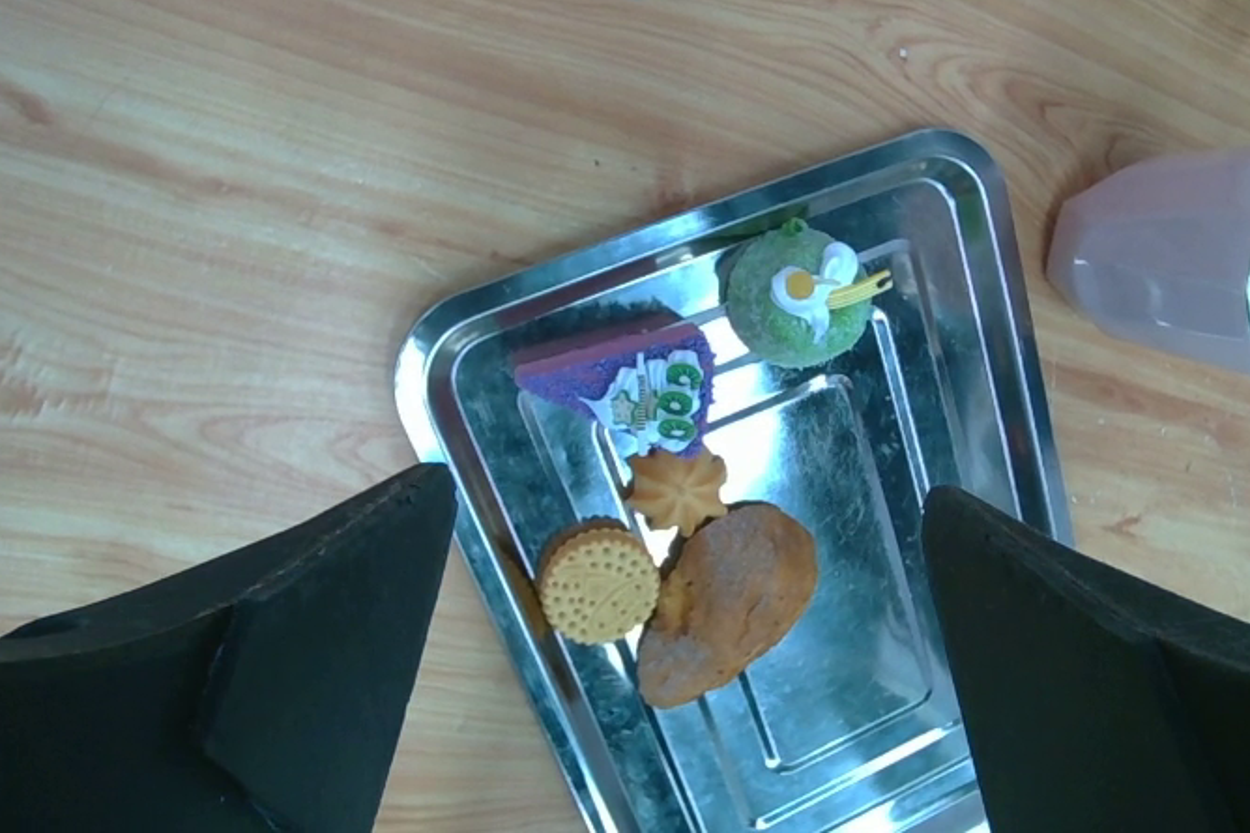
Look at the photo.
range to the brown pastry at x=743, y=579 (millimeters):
326
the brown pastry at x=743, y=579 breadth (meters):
0.05
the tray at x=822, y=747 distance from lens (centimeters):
38
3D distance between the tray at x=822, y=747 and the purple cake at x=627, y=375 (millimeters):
220
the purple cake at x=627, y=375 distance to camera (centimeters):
28
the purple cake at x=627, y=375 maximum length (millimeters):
69
